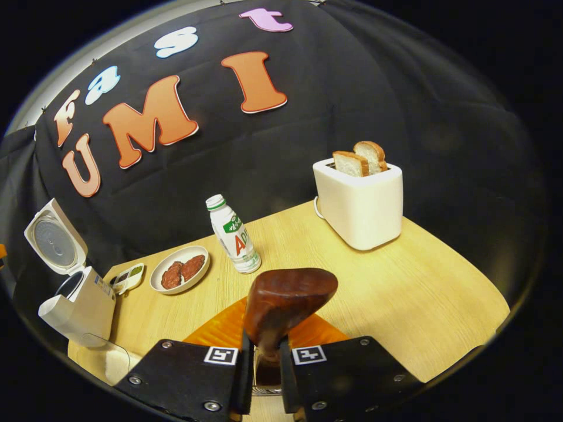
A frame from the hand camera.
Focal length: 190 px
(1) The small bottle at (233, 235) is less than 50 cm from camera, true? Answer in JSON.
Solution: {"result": true}
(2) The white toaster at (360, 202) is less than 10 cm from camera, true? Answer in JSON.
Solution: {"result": false}
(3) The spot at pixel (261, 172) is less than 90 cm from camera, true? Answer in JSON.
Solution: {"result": true}
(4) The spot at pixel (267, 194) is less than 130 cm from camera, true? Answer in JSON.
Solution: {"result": true}
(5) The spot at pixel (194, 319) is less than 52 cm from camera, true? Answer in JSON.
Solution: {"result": true}
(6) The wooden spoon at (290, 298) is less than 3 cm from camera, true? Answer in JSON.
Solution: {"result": false}
